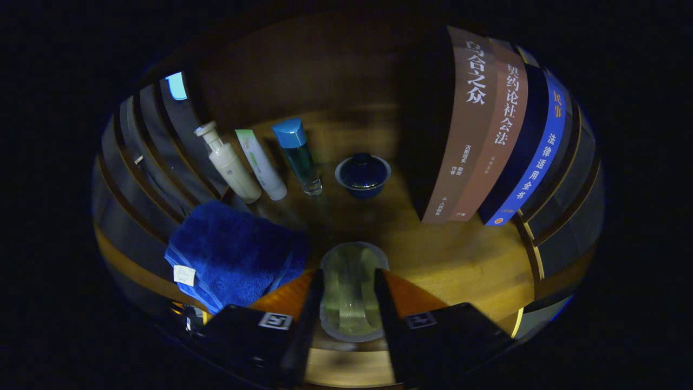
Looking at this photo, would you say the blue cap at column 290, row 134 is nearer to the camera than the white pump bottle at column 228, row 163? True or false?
true

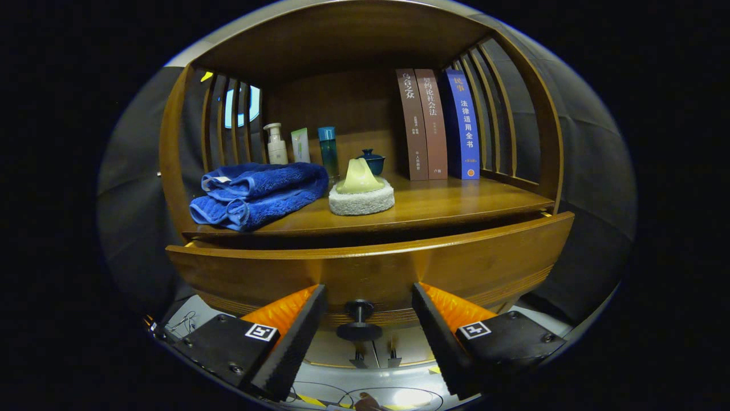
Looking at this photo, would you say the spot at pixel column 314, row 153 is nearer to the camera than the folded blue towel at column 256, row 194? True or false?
false

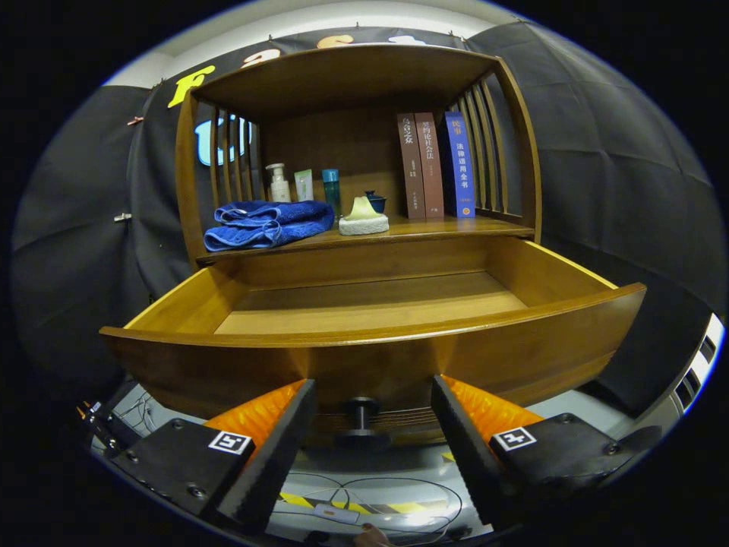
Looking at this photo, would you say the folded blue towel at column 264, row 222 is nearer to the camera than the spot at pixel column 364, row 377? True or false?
false

